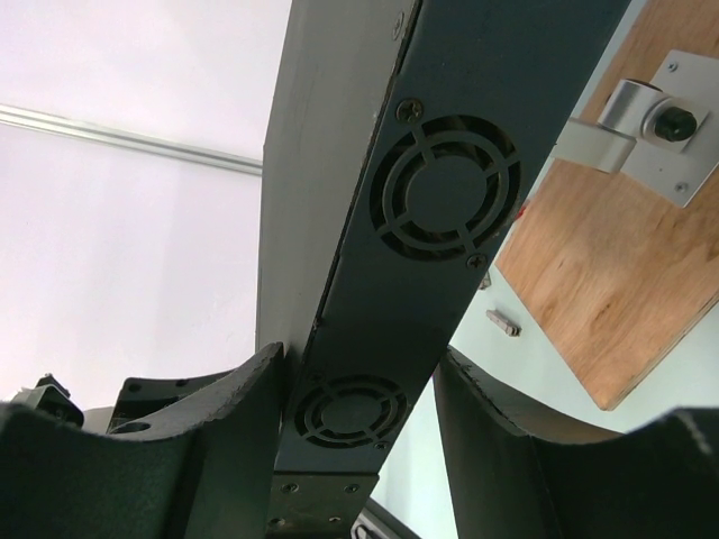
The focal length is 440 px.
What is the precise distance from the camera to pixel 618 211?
0.390 m

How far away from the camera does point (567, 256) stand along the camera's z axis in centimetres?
43.8

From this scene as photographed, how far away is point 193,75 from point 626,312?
0.739 metres

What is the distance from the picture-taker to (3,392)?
808 millimetres

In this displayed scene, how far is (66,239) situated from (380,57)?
0.993 m

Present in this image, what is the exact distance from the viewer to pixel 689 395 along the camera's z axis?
0.321 meters

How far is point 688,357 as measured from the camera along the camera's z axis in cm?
32.6

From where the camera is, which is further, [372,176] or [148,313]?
[148,313]

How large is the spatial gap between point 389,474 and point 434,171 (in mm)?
759

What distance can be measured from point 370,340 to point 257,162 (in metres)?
0.980

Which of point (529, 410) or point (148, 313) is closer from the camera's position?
point (529, 410)

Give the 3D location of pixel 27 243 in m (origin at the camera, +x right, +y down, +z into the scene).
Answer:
(-0.665, -0.058, 0.856)

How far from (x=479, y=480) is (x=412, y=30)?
93 mm

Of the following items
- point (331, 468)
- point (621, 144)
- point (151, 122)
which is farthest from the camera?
point (151, 122)

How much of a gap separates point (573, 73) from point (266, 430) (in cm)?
11.5

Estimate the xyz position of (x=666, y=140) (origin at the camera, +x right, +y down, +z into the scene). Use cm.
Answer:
(22.3, -9.7, 32.1)

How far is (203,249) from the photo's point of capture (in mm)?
976

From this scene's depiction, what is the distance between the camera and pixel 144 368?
895 mm

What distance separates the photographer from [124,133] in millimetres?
921

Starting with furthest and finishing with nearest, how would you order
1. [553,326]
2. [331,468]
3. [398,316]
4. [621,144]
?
[553,326] → [621,144] → [331,468] → [398,316]

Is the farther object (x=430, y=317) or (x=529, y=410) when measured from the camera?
(x=430, y=317)

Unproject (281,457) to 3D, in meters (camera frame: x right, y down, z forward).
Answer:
(-0.029, 0.064, 0.151)

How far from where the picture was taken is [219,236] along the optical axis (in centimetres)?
99.3
